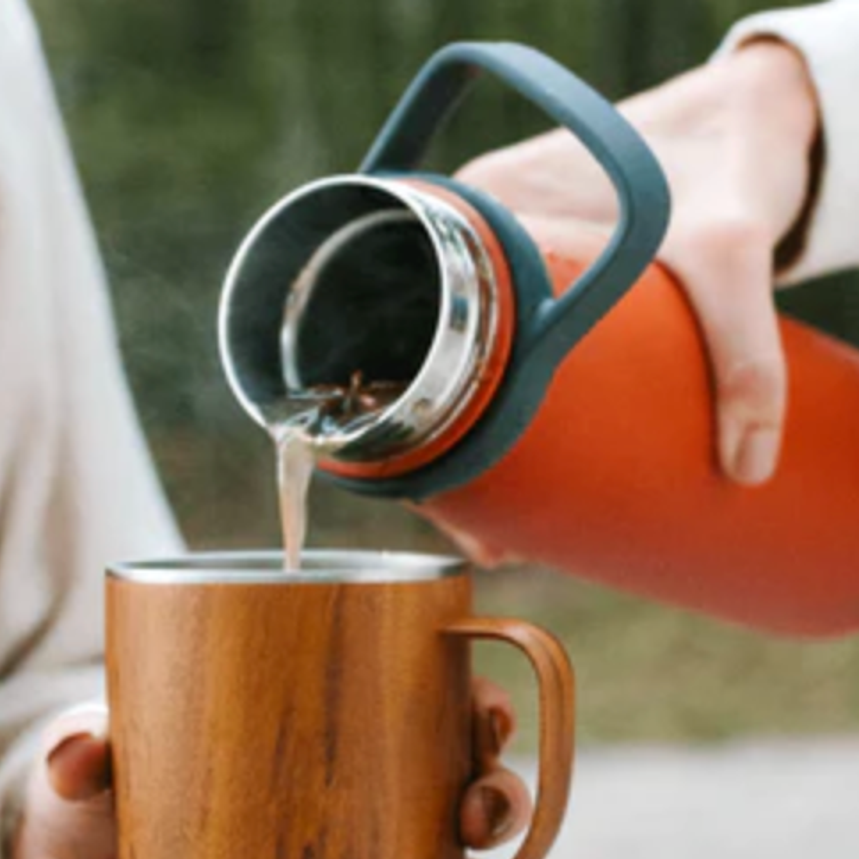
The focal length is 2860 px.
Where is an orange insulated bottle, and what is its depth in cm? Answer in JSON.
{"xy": [571, 385], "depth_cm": 75.7}
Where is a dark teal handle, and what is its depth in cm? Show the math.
Position in the image: (589, 132)
Opposite edges: (450, 47), (625, 292)
Apparent size = √((625 - 450)² + (292 - 47)²) = 301 px
Real size ≈ 7.5 cm
Distance from the camera = focal length × real size / apparent size = 2860 × 7.5 / 301 = 71.3 cm
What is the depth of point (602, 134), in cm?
69.6
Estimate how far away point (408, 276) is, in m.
0.752
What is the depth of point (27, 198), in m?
0.904
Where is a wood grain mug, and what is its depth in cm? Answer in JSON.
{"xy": [305, 834], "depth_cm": 67.7}
